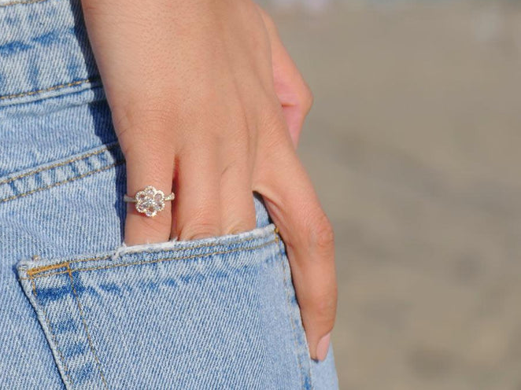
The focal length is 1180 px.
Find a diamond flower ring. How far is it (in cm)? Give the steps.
Location: (149, 200)
Endpoints: (124, 200), (175, 196)
Apparent span = sqrt((175 - 124)^2 + (200 - 196)^2) = 51 px
Real span ≈ 2.1 cm
Distance from the camera = focal length * real span / apparent span = 1180 * 2.1 / 51 = 48.6 cm
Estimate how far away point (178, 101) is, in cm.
50.9
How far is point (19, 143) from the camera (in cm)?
50.4
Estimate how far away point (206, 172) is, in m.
0.511
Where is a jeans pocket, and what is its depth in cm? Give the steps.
Location: (172, 316)
Endpoints: (33, 307), (300, 321)
Apparent span = sqrt((300 - 33)^2 + (321 - 307)^2) = 267 px
Real span ≈ 11.1 cm
Distance from the camera = focal length * real span / apparent span = 1180 * 11.1 / 267 = 49.1 cm
